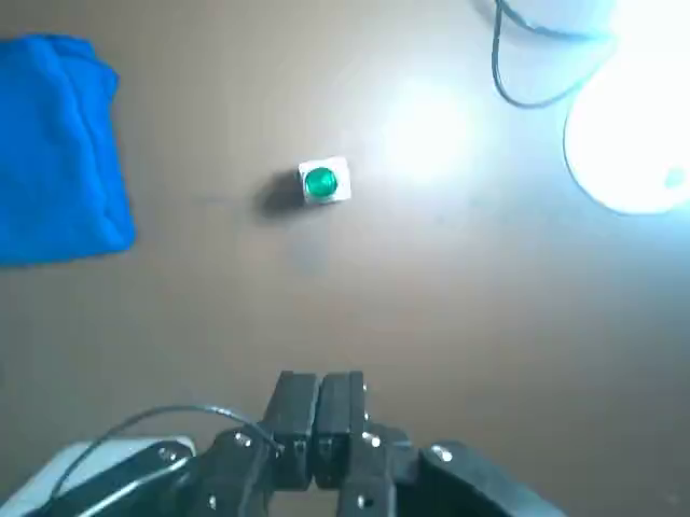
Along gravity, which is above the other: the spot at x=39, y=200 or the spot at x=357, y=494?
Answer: The spot at x=357, y=494.
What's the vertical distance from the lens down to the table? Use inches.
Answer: 14.8 in.
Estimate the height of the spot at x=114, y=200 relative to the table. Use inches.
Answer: 0.6 in.
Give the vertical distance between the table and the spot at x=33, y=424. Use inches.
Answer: 0.0 in.
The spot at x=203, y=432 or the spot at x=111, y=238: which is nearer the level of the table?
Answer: The spot at x=203, y=432.
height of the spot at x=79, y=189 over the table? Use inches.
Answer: 1.1 in.
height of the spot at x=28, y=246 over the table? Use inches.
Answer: 1.0 in.
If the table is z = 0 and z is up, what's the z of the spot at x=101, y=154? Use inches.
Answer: 0.8 in.
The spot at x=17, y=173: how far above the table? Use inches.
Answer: 1.1 in.
